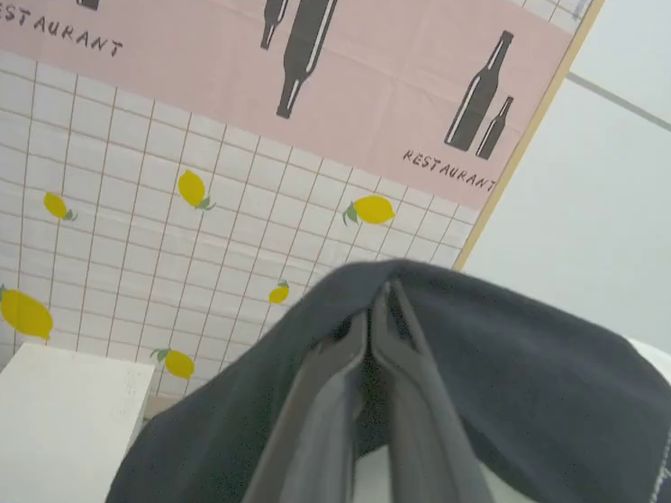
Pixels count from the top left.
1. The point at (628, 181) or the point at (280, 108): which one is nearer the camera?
The point at (280, 108)
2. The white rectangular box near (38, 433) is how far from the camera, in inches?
23.6 in
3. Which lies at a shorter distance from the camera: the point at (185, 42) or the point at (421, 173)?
The point at (185, 42)
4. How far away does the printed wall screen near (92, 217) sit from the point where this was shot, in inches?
25.0 in
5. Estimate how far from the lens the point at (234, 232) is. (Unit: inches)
26.6 in
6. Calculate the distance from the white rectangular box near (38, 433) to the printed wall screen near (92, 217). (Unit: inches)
11.9 in
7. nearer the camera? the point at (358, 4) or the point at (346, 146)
The point at (358, 4)
